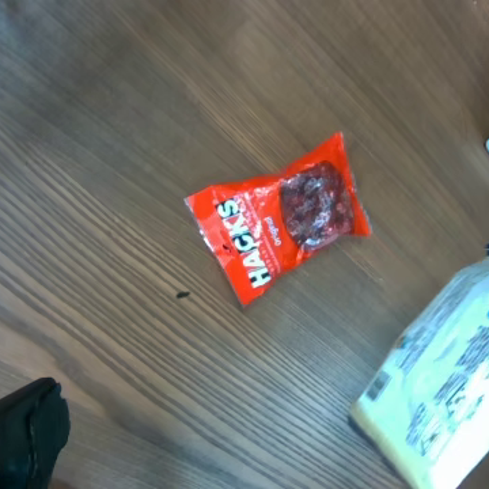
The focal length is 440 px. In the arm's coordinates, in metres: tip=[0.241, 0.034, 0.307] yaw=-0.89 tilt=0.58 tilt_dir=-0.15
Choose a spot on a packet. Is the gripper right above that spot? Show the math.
Packet: at (273, 216)
Going straight down, the gripper lands at: (125, 256)
Error right in the picture ≈ 0.127 m
Error up in the picture ≈ 0.036 m
Picture right, in the arm's axes = (cos(yaw), sin(yaw)) = (cos(-0.89), sin(-0.89)) = (0.629, -0.777)
Picture up, in the arm's axes = (-sin(yaw), cos(yaw)) = (0.777, 0.629)
Move = error right × picture right + error up × picture up = 0.127 × (0.629, -0.777) + 0.036 × (0.777, 0.629) = (0.108, -0.076) m
Target = tip + move = (0.241, 0.034) + (0.108, -0.076) = (0.349, -0.042) m
Distance to move = √(0.108² + (-0.076)²) = 0.132 m
Lined up (within 0.02 m)? 0.132 ≥ 0.02, so no
